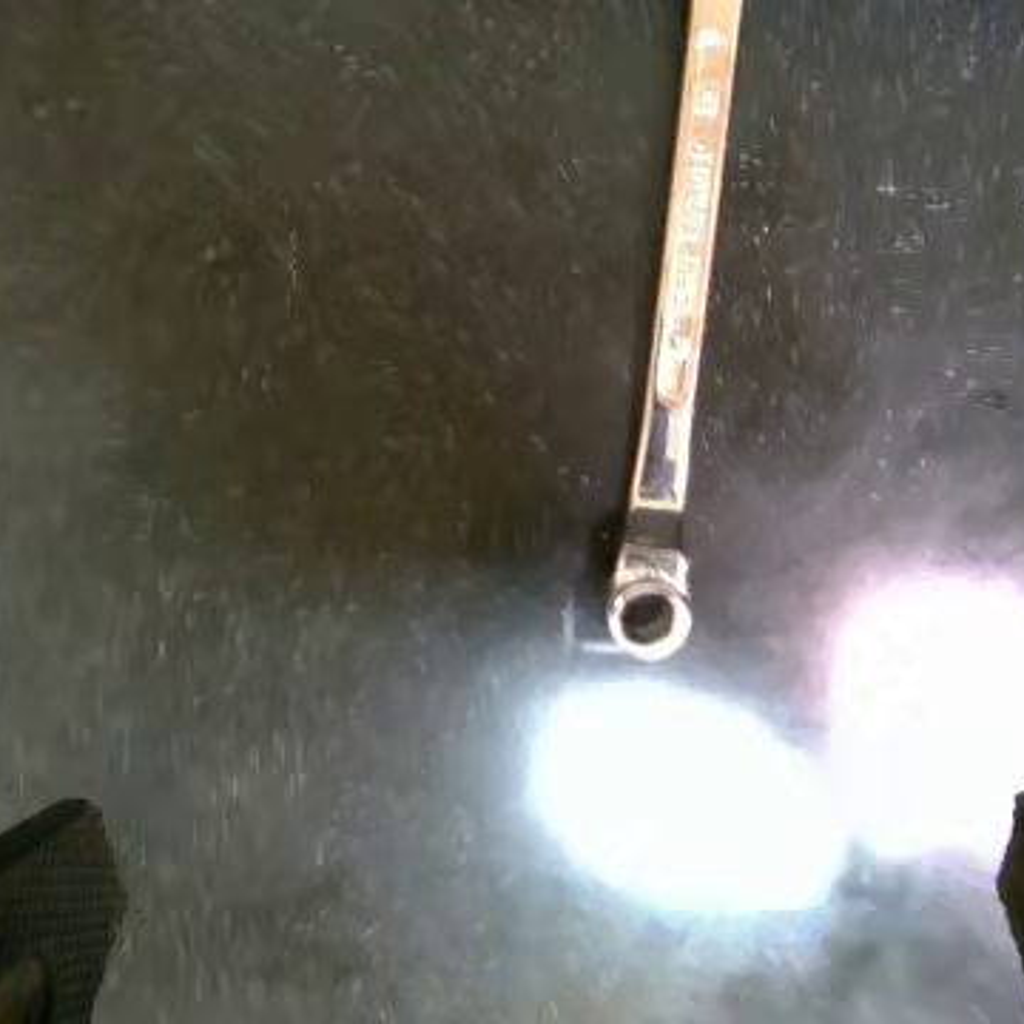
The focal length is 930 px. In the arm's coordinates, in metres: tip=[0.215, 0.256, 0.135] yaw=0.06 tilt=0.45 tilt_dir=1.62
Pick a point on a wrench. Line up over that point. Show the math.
Wrench: pixel (675, 314)
Where the gripper would land: (570, 650)
Offset right in the image: about 0.023 m
Offset up in the image: about 0.081 m
Image right, in the arm's axes = (cos(yaw), sin(yaw)) = (cos(0.06), sin(0.06)) = (0.998, 0.060)
Image up, in the arm's axes = (-sin(yaw), cos(yaw)) = (-0.060, 0.998)
Move = offset right * image right + offset up * image up = 0.023 * (0.998, 0.060) + 0.081 * (-0.060, 0.998) = (0.018, 0.082) m
Target = tip + move = (0.215, 0.256) + (0.018, 0.082) = (0.233, 0.338) m
Distance to move = sqrt(0.018^2 + 0.082^2) = 0.084 m
Already lined up (within 0.02 m)? 0.084 >= 0.02, so no
